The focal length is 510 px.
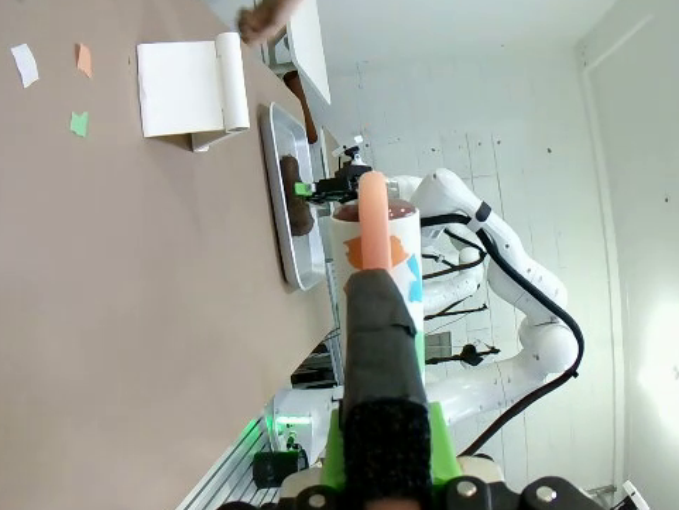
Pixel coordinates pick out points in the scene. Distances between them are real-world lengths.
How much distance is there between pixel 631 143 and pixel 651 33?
2.743ft

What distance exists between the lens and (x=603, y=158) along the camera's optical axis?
3.633m

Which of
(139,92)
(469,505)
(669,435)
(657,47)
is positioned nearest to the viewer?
(469,505)

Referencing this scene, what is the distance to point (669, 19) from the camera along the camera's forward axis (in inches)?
88.04

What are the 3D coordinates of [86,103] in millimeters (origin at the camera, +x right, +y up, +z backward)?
(-212, 130, -383)

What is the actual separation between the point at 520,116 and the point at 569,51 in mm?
765

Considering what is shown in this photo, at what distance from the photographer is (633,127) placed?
3011mm

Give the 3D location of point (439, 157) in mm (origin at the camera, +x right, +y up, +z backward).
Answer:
(798, 797, -4014)

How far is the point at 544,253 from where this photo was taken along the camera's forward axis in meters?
3.856

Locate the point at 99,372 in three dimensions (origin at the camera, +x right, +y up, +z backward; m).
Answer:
(-0.187, -0.086, -0.359)

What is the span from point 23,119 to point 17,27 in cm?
7.1

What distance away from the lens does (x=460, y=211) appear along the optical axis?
3.030 ft

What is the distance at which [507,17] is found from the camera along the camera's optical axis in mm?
3296

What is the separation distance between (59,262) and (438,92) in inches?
158.30

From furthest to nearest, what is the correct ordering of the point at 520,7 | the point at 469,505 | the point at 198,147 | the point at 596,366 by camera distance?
the point at 596,366 → the point at 520,7 → the point at 198,147 → the point at 469,505

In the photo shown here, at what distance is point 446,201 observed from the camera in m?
0.924

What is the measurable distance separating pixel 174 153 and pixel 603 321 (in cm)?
401.1

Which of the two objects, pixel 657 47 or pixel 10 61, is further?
pixel 657 47

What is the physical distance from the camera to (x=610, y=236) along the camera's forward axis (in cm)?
368.3

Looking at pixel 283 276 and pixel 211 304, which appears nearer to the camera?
pixel 211 304

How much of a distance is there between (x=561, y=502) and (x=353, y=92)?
14.067ft

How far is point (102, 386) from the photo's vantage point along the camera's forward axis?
1.174 ft

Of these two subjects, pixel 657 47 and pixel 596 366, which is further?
pixel 596 366
